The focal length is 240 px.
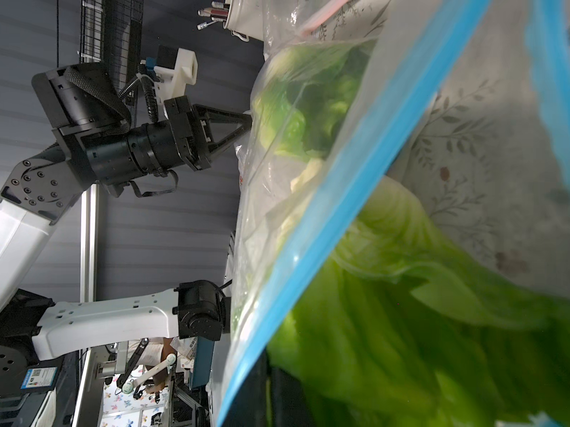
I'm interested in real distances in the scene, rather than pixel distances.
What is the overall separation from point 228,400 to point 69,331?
0.422 m

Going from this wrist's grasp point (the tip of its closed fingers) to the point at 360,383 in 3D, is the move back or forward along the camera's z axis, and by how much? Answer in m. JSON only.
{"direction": "back", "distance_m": 0.018}

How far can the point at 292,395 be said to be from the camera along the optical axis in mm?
63

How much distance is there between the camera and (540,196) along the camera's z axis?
0.417ft

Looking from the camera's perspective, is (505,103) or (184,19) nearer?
(505,103)

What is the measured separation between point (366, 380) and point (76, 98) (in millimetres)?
331

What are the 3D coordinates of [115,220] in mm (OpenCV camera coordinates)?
(-438, 15, 595)

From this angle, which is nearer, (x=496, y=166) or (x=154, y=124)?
(x=496, y=166)

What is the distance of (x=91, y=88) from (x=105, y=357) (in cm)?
81.0

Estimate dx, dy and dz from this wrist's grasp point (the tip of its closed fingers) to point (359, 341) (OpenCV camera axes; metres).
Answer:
(0.032, -0.006, -0.007)

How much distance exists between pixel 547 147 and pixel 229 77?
2.076ft

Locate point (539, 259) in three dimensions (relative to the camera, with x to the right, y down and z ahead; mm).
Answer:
(125, 21, 126)

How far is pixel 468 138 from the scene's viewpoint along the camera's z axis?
0.159 meters

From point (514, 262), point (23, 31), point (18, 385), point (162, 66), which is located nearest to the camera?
point (514, 262)

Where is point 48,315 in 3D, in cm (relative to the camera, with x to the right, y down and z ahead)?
(-35.6, 14.3, 34.3)

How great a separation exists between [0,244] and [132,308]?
180 millimetres

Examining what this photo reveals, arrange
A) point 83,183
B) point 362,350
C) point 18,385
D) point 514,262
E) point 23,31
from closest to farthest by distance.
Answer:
point 362,350, point 514,262, point 83,183, point 18,385, point 23,31

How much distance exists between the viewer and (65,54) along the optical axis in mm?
467

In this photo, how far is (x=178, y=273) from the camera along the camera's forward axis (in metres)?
0.708

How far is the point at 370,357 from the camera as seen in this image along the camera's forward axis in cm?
8.6

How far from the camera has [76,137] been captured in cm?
25.3

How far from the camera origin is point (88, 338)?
13.66 inches

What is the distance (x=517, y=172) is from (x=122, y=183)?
37.3 cm

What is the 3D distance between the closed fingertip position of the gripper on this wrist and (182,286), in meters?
0.386

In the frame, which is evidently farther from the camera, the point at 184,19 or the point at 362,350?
the point at 184,19

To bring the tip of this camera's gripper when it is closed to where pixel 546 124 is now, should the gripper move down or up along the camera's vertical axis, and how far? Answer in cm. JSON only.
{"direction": "up", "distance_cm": 9.1}

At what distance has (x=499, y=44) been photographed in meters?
0.147
